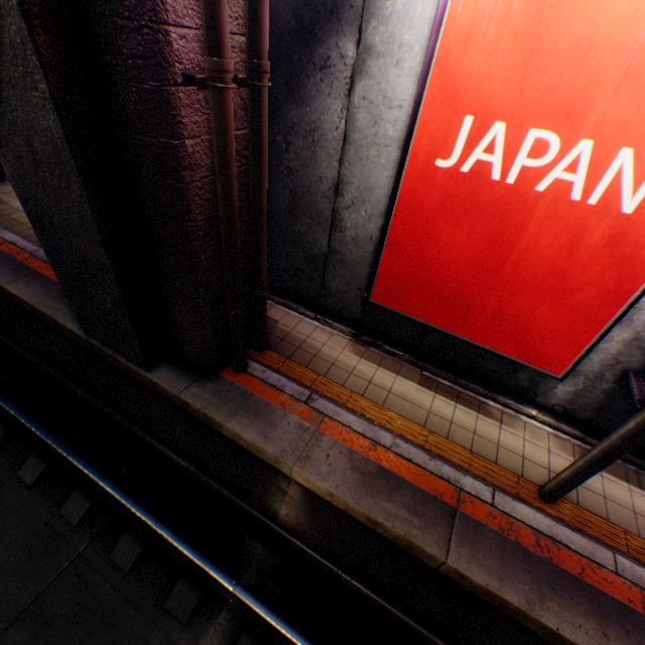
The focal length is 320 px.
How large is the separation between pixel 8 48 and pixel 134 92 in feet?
3.27

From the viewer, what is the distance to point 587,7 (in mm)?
2391

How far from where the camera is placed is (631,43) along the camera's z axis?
2381mm

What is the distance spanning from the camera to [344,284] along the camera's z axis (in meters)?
5.68

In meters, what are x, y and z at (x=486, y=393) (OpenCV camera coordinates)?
(2.69, 1.17, 5.30)

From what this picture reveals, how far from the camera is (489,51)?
2764 mm

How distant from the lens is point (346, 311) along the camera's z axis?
600 cm

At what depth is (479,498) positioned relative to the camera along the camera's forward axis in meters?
4.12

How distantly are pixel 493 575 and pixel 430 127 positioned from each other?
4795 mm

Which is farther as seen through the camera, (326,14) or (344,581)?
(344,581)

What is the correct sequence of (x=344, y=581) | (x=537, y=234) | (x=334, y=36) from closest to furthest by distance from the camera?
1. (x=537, y=234)
2. (x=334, y=36)
3. (x=344, y=581)

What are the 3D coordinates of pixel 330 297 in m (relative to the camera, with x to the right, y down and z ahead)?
(0.14, -0.46, 5.99)

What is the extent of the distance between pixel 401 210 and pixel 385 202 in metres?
0.80

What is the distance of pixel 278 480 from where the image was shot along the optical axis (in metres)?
4.57

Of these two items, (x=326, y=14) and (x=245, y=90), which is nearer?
(x=245, y=90)

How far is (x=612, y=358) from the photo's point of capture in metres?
4.22

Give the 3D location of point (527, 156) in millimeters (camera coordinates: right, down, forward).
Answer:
(1917, -1549, 3014)

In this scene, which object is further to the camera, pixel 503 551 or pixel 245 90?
pixel 503 551

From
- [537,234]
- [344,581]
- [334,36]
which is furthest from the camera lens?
[344,581]

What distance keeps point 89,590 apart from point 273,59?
7.11 metres

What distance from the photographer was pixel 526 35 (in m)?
2.61

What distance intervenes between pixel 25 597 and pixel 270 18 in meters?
7.62

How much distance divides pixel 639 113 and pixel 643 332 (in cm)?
261
